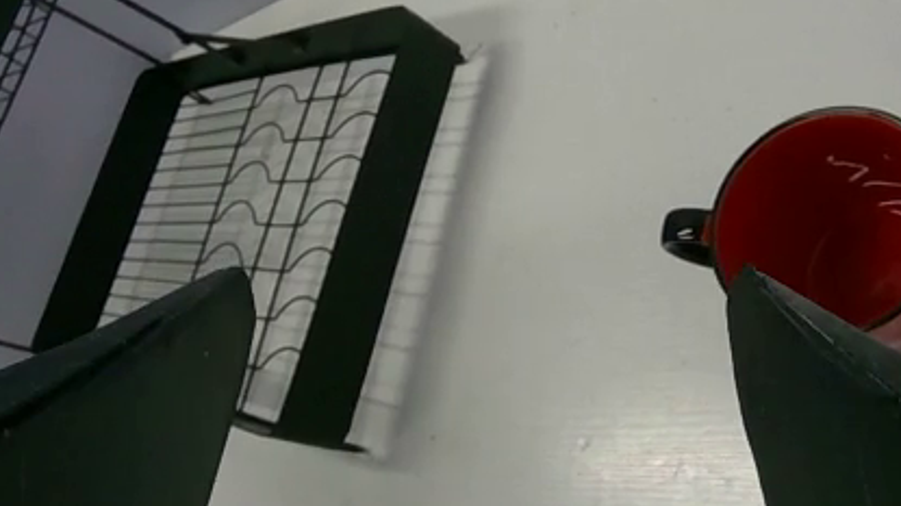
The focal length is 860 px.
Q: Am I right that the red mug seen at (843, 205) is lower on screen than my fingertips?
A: No.
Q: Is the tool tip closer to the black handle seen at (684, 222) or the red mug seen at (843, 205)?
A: The black handle.
